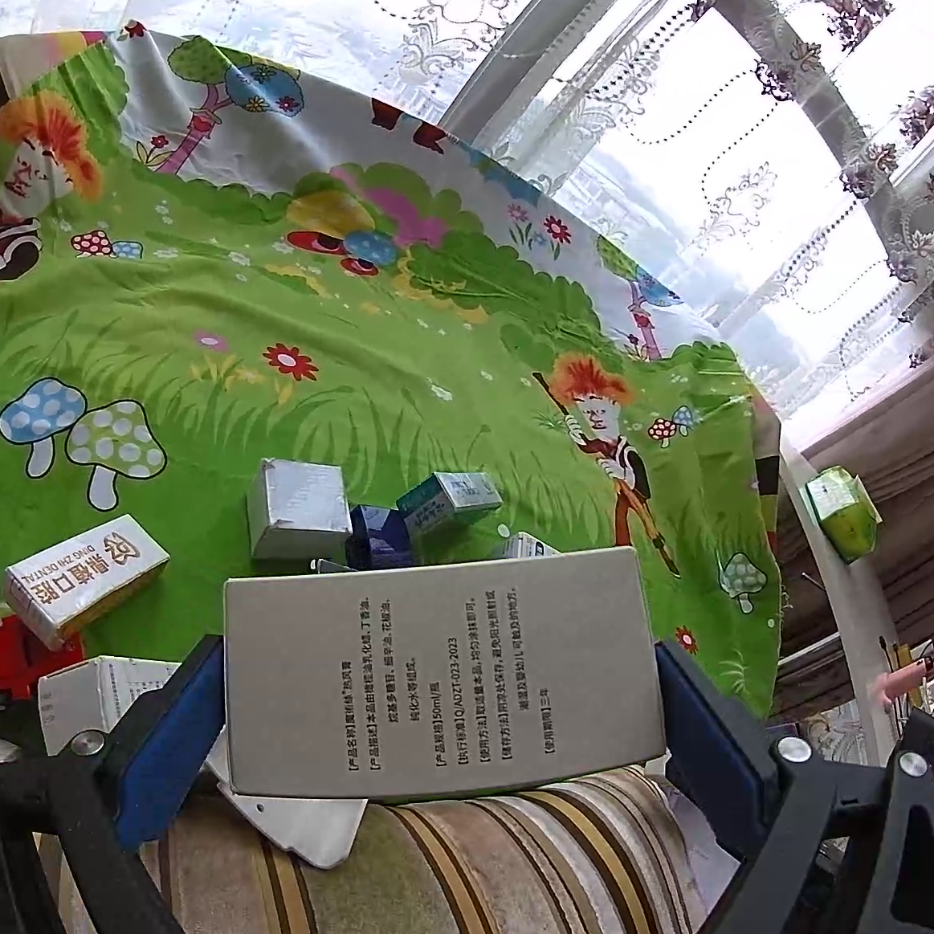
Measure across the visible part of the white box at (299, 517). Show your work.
Real size ≈ 4.8 cm
Opposite edges: (298, 558), (301, 462)
Size in the image = sqrt((301 - 298)^2 + (558 - 462)^2) = 96 px
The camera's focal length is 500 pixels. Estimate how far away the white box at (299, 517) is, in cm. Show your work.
Distance = focal length * real size / size in the image = 500 * 4.8 / 96 = 25.0 cm
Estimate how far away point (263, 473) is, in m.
0.231
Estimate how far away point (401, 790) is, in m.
0.086
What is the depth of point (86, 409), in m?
0.218
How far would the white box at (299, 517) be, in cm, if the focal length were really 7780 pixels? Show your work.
Distance = focal length * real size / size in the image = 7780 * 4.8 / 96 = 389.0 cm
